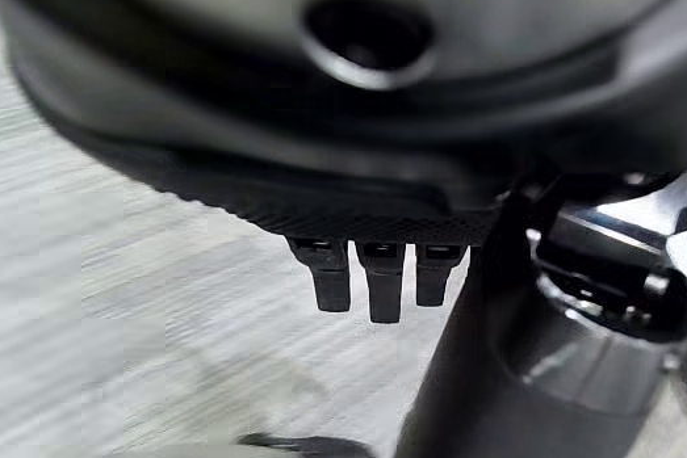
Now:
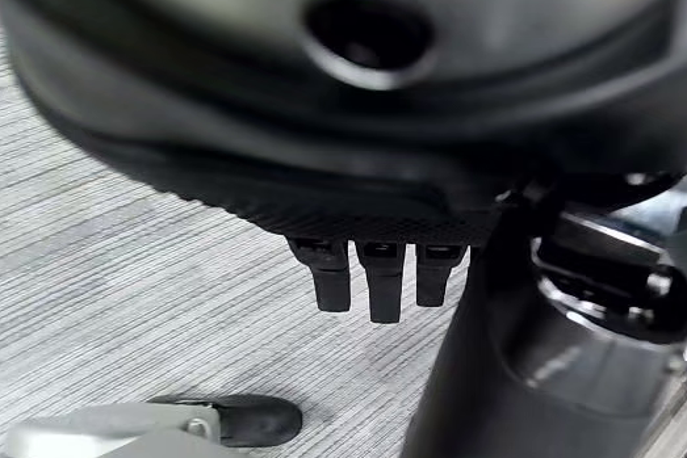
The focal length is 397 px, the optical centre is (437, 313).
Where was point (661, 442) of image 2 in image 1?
out of view
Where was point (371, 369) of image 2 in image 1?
hidden
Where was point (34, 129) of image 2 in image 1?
hidden
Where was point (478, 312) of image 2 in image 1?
on the gripper
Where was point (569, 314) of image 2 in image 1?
moved
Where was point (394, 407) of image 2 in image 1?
hidden
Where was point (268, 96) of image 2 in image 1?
on the gripper
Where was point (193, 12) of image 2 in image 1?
on the gripper
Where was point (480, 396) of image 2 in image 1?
on the gripper
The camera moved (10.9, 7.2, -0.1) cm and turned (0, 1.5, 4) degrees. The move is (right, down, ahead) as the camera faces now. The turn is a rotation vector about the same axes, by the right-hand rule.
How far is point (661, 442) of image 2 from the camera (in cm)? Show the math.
Match in image 1: out of view, so can't triangulate
Depth by eye: about 87.8 cm
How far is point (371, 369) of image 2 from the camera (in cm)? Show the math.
Match in image 1: hidden, so can't triangulate
Depth by eye: about 67.7 cm
